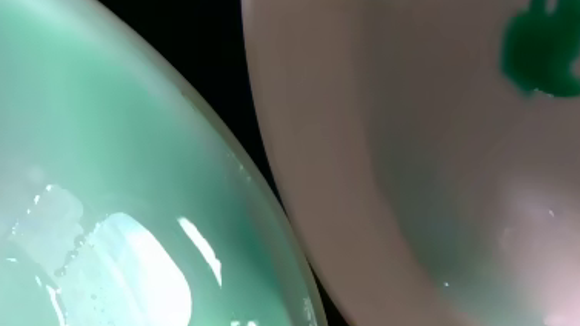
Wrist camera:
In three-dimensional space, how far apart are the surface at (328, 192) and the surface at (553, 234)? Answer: 41 mm
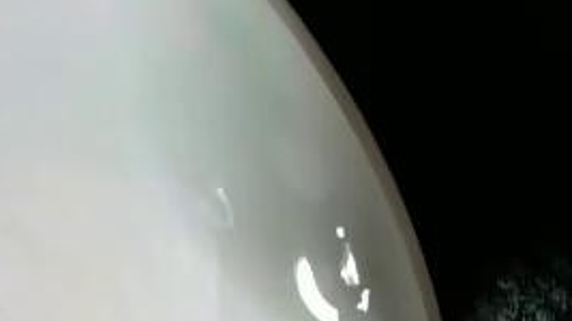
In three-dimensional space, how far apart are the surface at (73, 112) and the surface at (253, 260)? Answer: 36 mm
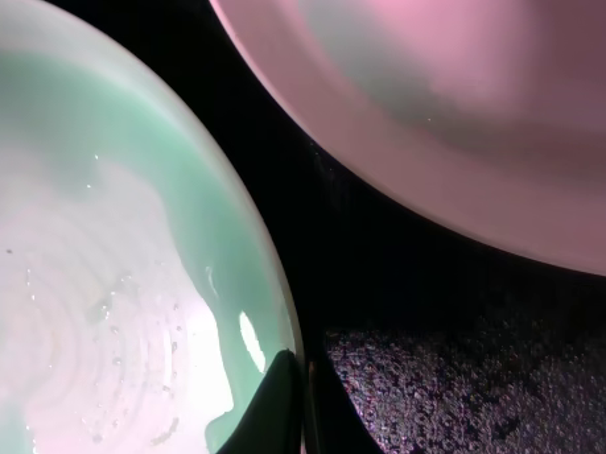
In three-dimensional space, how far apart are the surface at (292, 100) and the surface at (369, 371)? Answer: 65 mm
